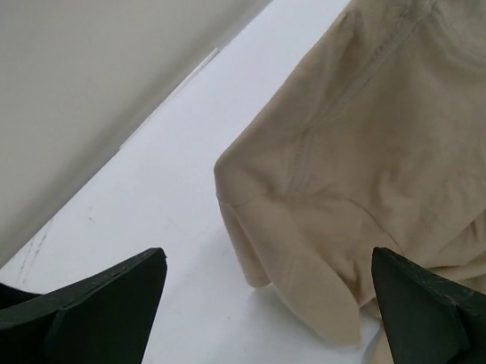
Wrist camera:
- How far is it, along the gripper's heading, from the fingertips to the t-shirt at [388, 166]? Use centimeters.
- 10.3cm
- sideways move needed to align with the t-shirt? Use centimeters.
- Right by 8.4cm
